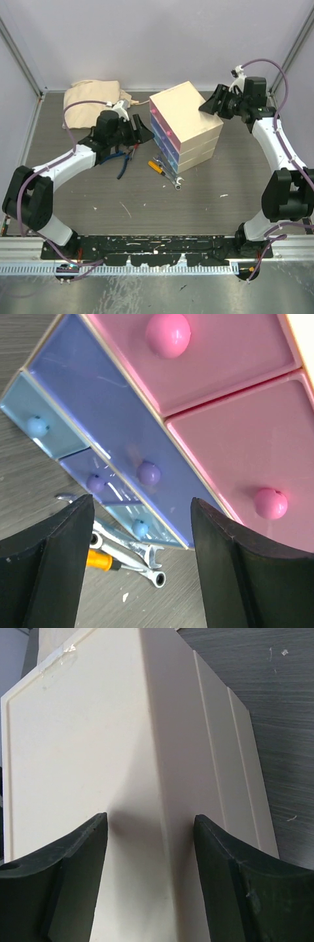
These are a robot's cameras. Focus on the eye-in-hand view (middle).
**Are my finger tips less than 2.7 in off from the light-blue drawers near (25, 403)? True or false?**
false

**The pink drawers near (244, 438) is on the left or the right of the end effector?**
Easy: right.

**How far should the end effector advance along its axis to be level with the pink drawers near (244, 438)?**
1.8 cm along the approach axis.

